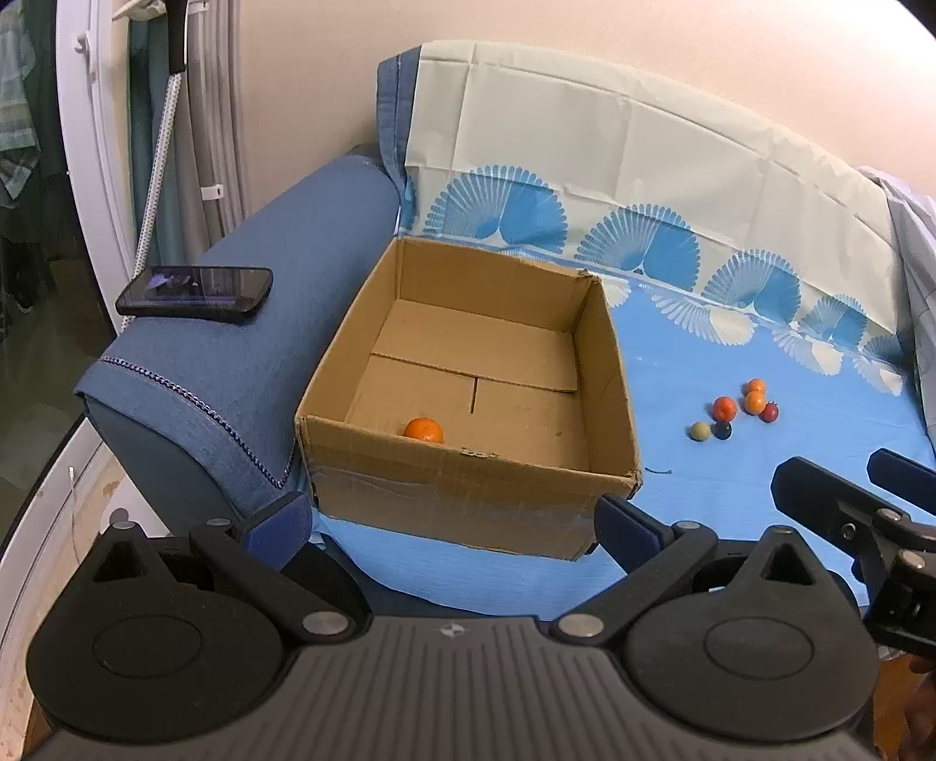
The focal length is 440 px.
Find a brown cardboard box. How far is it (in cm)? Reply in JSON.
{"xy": [498, 347], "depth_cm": 57.3}
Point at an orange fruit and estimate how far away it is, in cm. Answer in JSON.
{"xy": [427, 426], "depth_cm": 41.7}
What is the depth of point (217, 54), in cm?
63.7
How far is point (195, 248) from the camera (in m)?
0.795
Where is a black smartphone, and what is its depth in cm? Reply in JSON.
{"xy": [226, 294], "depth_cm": 35.3}
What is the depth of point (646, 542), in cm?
10.0
